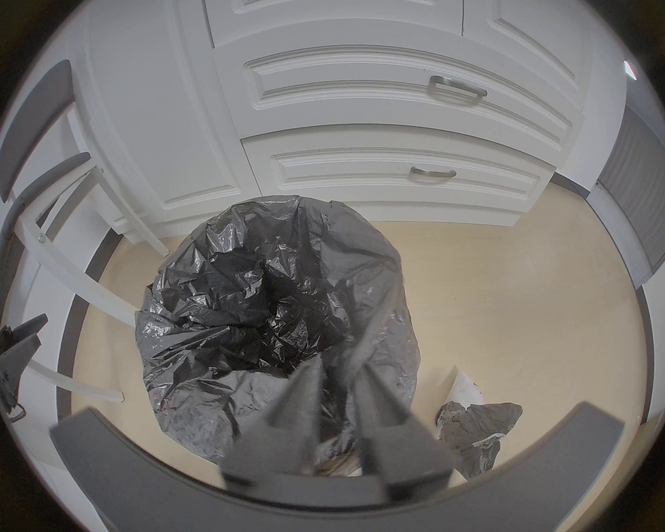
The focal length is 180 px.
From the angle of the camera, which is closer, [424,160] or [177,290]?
[177,290]

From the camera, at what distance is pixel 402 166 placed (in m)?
0.338

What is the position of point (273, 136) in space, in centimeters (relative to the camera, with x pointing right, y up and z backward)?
(-11.2, 24.8, -28.8)

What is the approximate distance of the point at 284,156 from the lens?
1.076ft

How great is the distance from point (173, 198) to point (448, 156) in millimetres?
714

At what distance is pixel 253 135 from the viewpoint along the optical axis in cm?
28.0

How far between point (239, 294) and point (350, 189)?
0.329 m

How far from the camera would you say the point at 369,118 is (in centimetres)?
25.6

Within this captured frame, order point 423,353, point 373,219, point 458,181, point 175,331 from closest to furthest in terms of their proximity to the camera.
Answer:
point 175,331, point 423,353, point 458,181, point 373,219

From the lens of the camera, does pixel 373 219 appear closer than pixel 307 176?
No

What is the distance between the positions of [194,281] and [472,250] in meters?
0.590

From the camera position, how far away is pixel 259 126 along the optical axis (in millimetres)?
266

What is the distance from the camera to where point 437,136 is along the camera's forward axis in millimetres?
271

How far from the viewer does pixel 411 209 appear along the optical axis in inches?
17.55

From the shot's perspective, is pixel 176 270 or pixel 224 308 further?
pixel 224 308

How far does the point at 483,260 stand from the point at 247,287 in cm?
54.9

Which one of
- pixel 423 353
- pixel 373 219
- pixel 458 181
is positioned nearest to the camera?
pixel 423 353

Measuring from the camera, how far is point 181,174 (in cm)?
33.4

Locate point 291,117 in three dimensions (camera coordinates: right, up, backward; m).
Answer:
(-0.073, 0.262, -0.256)

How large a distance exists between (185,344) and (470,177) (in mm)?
568

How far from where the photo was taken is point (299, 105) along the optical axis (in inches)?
9.39

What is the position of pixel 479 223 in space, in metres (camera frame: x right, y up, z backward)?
(0.464, 0.136, -0.460)

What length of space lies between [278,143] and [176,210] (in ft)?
1.290
